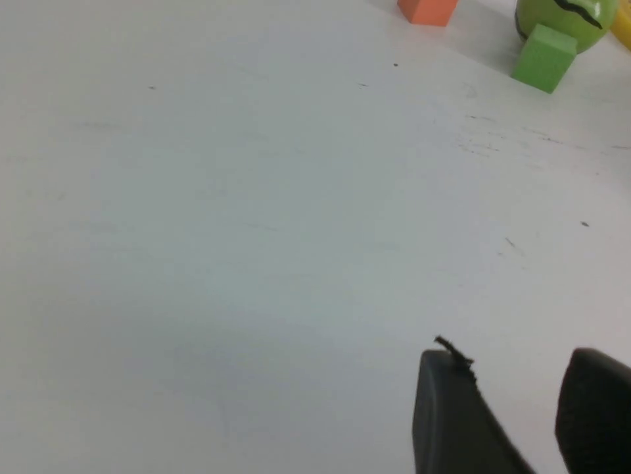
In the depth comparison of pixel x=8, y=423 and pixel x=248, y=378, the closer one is pixel x=8, y=423.
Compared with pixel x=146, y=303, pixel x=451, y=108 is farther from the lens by eighteen centimetres.
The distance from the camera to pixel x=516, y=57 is fifty-one centimetres.
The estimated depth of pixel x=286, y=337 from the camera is twenty-five centimetres.
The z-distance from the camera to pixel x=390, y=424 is twenty-three centimetres.
